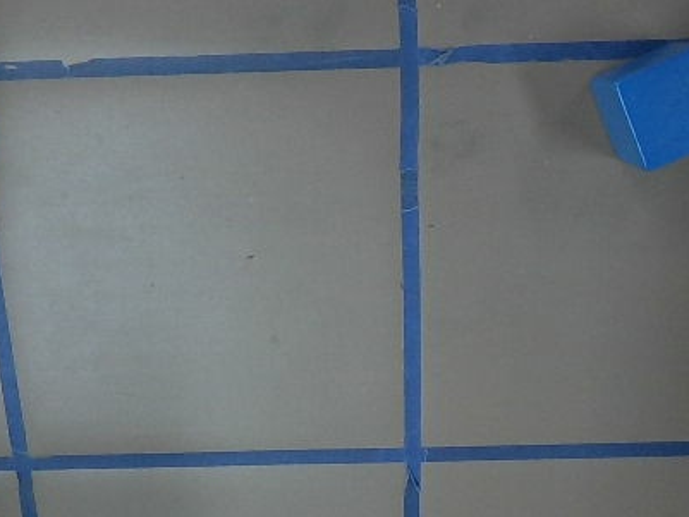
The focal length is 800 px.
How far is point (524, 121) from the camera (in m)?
0.44
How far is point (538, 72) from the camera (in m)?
0.44
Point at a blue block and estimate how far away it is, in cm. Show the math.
Position in the image: (665, 109)
Edges: (645, 56), (685, 154)
Apparent size = √((685 - 645)² + (154 - 56)²) = 106 px
True size ≈ 5.3 cm
Distance from the camera = focal length · true size / apparent size = 800 · 5.3 / 106 = 40.0 cm
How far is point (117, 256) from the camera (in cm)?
46.7
